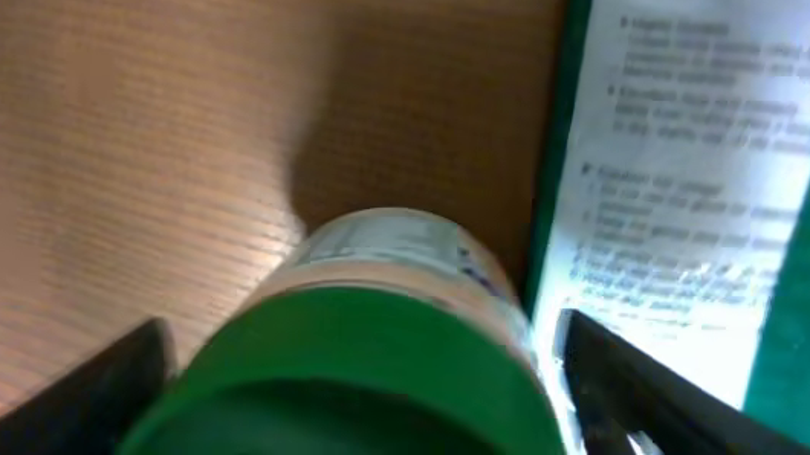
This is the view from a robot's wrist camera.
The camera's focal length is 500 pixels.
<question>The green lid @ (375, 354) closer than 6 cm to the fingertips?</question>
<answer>Yes.</answer>
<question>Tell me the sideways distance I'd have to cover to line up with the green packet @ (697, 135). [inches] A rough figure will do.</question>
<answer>3 in right.</answer>
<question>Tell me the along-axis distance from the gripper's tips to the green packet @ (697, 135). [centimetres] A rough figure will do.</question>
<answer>3 cm.</answer>
